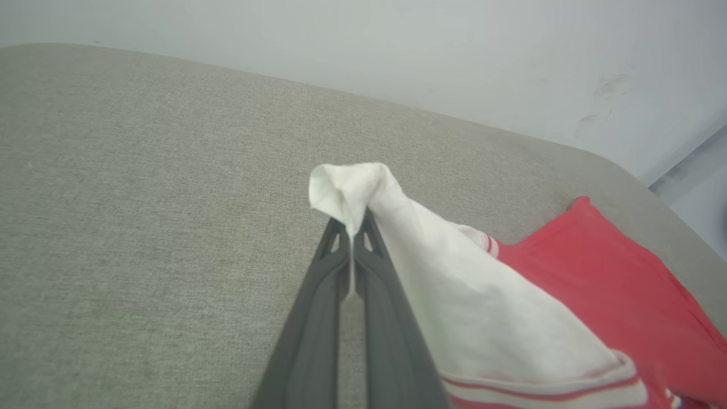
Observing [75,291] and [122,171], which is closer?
[75,291]

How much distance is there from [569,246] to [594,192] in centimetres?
19.9

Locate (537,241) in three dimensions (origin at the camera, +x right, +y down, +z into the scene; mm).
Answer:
(176, 45, 271)

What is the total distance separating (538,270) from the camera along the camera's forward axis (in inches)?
9.38

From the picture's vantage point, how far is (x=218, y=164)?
0.756 feet

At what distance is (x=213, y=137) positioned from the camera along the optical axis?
253 mm

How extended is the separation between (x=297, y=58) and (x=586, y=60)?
644 mm

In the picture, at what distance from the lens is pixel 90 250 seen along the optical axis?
15.8 centimetres

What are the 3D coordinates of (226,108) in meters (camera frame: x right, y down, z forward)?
(-0.144, -0.093, 0.296)

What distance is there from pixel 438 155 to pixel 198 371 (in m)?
0.304

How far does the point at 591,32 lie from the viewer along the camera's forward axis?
0.561 meters

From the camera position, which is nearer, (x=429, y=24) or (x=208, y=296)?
(x=208, y=296)

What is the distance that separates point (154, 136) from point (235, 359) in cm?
20.0

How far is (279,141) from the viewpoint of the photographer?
0.899 feet

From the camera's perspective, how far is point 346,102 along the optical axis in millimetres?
400

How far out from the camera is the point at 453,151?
361 millimetres

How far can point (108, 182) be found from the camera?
191 millimetres

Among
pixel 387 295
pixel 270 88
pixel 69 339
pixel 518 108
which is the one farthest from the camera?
pixel 518 108

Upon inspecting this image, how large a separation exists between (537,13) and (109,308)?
751 mm

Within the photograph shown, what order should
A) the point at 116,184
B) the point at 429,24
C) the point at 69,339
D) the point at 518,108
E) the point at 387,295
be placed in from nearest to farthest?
the point at 387,295, the point at 69,339, the point at 116,184, the point at 429,24, the point at 518,108

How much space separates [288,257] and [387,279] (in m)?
0.132

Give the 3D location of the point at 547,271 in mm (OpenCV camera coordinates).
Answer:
(165, 67, 239)

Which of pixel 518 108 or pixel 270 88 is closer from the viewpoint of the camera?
pixel 270 88
